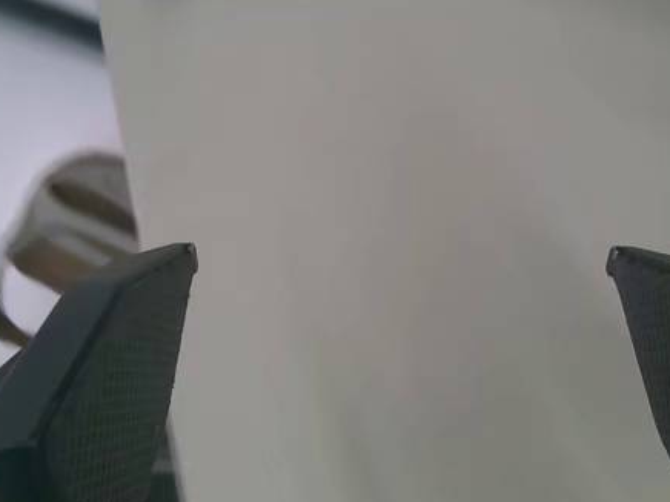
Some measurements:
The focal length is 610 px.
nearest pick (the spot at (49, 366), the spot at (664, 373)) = The spot at (49, 366)
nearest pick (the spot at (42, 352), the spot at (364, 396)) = The spot at (42, 352)
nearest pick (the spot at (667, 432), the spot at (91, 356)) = The spot at (91, 356)
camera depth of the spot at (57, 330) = 6.8 cm
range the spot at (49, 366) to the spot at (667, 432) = 8.2 cm
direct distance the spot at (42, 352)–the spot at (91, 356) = 0.5 cm
